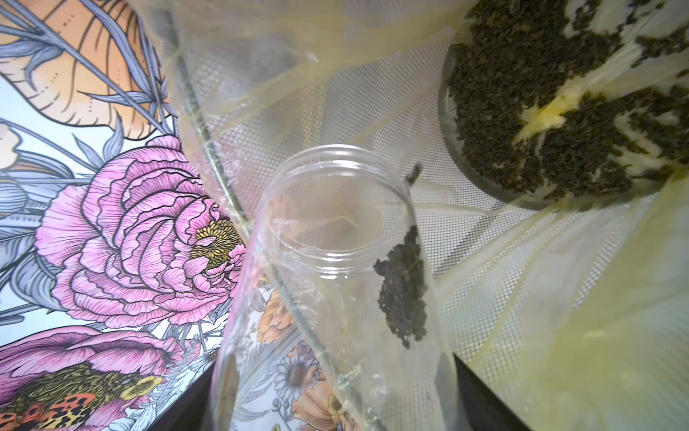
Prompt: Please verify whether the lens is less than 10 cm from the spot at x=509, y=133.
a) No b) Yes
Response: a

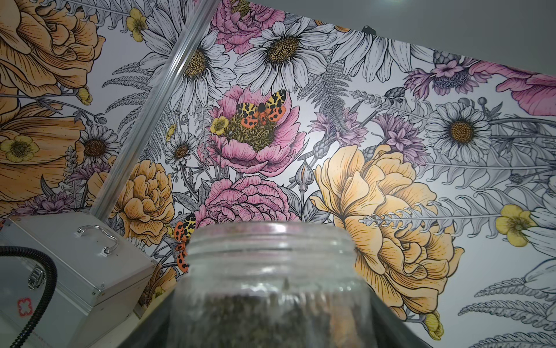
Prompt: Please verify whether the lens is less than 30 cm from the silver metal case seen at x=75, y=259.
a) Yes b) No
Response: b

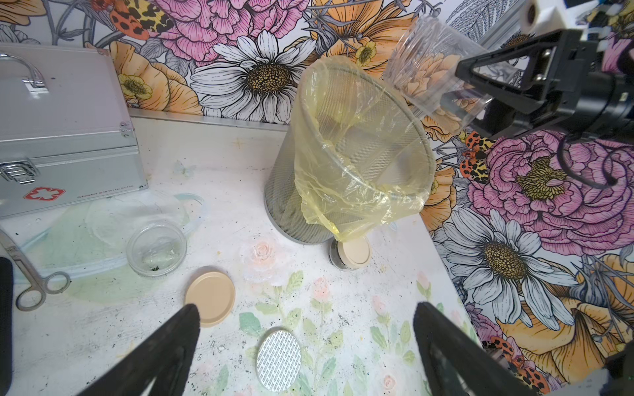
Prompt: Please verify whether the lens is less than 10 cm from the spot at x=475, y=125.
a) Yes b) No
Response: b

